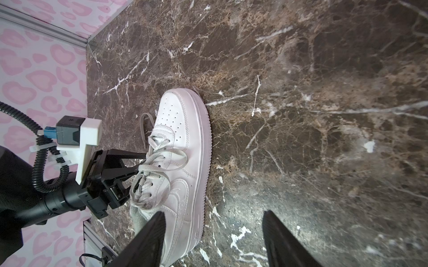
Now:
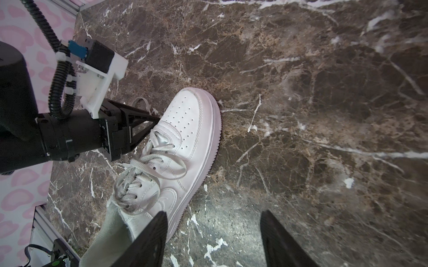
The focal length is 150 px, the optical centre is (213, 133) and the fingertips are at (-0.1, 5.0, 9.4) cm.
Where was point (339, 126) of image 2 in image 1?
[348, 87]
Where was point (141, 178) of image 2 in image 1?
[151, 177]
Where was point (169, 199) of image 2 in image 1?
[181, 190]
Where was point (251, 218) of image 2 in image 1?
[269, 202]
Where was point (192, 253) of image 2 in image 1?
[219, 244]
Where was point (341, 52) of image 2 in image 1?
[337, 7]
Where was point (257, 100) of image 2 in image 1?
[256, 82]
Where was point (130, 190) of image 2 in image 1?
[143, 190]
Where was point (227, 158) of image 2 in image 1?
[237, 147]
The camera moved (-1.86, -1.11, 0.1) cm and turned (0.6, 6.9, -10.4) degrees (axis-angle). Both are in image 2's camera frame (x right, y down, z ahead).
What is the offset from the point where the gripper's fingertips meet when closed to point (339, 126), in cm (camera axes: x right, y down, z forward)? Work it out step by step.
Same point in image 1: (348, 87)
Lens distortion: small
Corrected for the turn = (348, 87) rotated by (-0.6, -6.9, 10.4) degrees = (323, 114)
Parallax in x = 323 - 339 = -16 px
Pixels from centre = 323 - 213 = 110 px
Depth = (focal length * move right - pixels from centre * move ahead) / parallax = (150 * (-1.86) - 110 * 0.1) / (-16) = (-279 - 11) / (-16) = -290 / (-16) = 18.1 cm
Right of the camera = (x - centre x) * depth / focal length = (339 - 213) * 18.1 / 150 = 15.2 cm
Down from the camera = (y - centre y) * depth / focal length = (126 - 133) * 18.1 / 150 = -0.8 cm
From the fingertips = (right, down, depth) - fingertips = (15.2, -0.8, 18.1) - (-0.1, 5.0, 9.4) = (15.3, -5.8, 8.7) cm
If I closed now, would that point be between the fingertips? no
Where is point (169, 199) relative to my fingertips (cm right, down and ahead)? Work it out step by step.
Same point in image 1: (181, 190)
Lens distortion: small, but non-square pixels can throw off triangulation
Depth: about 21.4 cm
Right of the camera: about -6.3 cm
Down from the camera: about 8.8 cm
From the fingertips = (right, down, depth) - fingertips = (-6.3, 8.8, 21.4) - (-0.1, 5.0, 9.4) = (-6.2, 3.8, 12.0) cm
If I closed now, would that point be between the fingertips? no
